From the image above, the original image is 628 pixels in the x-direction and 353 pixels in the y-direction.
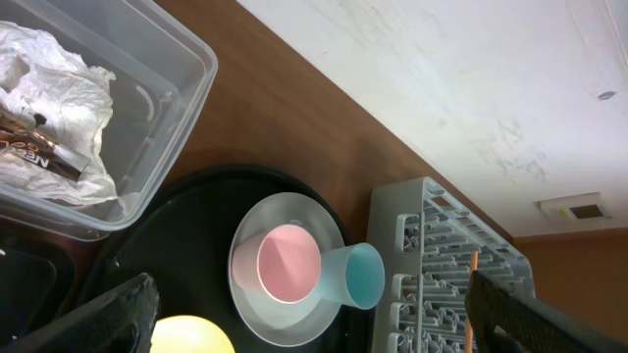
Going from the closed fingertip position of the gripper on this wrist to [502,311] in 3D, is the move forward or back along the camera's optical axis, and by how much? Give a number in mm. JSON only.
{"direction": "back", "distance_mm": 18}

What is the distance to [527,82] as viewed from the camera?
0.513 m

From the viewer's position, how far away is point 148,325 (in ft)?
0.297

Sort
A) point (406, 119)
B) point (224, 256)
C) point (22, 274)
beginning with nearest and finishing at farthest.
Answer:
point (22, 274) < point (224, 256) < point (406, 119)

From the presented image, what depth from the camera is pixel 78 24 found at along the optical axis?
31.1 cm

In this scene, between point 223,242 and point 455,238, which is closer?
point 223,242

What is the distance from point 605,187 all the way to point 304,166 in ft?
2.355

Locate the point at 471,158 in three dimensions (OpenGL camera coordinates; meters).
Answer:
(0.358, 0.043, -0.721)

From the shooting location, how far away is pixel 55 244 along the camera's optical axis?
0.267 metres

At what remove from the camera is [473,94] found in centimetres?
55.7

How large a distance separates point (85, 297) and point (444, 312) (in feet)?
1.905

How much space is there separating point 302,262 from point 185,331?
12.6 centimetres

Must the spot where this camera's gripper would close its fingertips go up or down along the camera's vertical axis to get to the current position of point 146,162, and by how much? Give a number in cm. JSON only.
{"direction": "up", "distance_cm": 4.9}

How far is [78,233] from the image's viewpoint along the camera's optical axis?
27.7cm

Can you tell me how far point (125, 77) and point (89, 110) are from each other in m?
0.080

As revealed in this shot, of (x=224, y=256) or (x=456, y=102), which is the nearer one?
(x=224, y=256)

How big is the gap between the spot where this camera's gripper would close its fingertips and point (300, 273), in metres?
0.248

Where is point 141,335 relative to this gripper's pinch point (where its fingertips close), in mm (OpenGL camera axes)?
(-46, -10, 9)

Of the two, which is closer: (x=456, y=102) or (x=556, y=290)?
(x=456, y=102)

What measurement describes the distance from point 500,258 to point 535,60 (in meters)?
0.477

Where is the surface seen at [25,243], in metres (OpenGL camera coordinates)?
(-0.233, -0.053, -0.254)

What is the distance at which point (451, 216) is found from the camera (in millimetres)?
619

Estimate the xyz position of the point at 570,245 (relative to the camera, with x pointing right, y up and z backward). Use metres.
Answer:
(0.779, -0.208, -0.957)

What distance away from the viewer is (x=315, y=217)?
45.6 centimetres

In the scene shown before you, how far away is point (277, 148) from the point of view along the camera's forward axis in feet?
1.529

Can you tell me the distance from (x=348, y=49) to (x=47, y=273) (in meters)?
0.481

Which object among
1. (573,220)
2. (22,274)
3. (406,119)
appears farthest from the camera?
(573,220)
